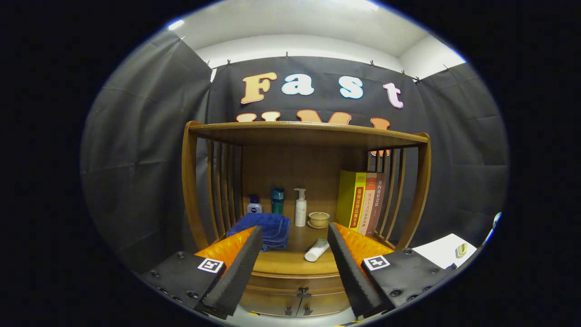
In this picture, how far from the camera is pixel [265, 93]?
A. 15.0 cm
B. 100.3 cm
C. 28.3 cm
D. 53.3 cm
B. 100.3 cm
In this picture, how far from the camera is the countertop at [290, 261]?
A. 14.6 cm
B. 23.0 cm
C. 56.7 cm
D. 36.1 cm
D. 36.1 cm
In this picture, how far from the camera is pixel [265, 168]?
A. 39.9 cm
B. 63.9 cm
B. 63.9 cm
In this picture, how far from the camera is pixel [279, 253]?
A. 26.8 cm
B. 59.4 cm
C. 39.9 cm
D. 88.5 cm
C. 39.9 cm
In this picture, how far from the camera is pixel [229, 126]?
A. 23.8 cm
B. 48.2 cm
A. 23.8 cm
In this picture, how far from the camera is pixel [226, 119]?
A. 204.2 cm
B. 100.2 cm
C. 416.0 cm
B. 100.2 cm
